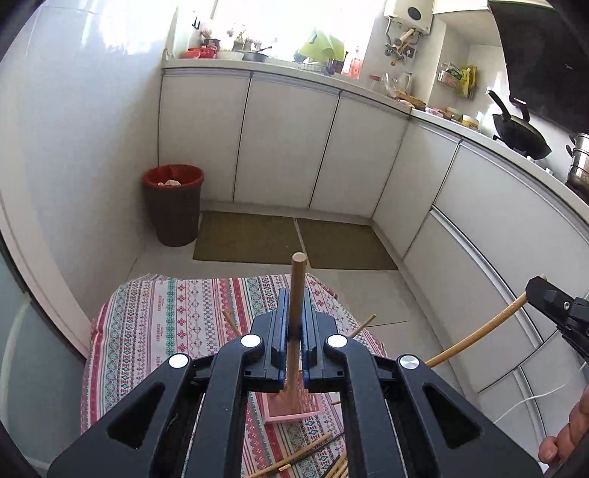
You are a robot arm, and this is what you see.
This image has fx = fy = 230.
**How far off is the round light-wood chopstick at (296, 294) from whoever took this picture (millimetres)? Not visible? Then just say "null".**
98 mm

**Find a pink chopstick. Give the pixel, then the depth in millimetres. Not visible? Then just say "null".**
null

